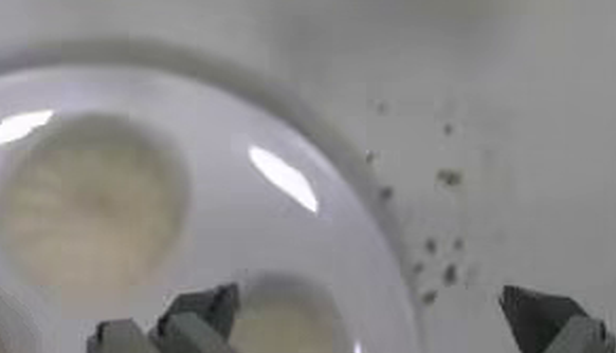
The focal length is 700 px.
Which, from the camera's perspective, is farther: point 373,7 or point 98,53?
point 373,7

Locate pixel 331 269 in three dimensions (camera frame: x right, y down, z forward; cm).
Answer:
(1.3, 4.9, 37.3)

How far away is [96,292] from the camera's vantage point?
32.0cm

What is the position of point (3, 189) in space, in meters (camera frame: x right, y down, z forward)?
(-0.143, 0.006, 0.332)

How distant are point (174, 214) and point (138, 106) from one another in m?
0.057

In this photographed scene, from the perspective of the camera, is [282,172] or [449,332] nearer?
[282,172]

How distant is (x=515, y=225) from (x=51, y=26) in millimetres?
286

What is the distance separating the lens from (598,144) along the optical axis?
1.456 feet

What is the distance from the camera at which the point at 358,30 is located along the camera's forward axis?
1.332 feet

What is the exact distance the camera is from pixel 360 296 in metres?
0.374

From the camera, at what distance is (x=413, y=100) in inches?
16.14

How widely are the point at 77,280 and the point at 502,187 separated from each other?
0.814 feet

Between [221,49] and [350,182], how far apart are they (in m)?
0.103

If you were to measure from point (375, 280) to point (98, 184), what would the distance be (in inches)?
5.96

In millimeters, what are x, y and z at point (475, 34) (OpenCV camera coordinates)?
(105, -89, 428)

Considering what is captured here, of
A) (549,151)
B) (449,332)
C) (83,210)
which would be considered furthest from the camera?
(549,151)

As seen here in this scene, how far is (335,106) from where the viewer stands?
1.300 feet

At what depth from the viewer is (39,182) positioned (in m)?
0.313

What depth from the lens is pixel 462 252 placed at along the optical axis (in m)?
0.406

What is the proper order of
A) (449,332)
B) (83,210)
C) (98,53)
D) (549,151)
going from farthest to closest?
(549,151) → (449,332) → (98,53) → (83,210)

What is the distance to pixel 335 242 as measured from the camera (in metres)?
0.372

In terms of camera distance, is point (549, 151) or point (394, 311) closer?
point (394, 311)

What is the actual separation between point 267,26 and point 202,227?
0.119 m
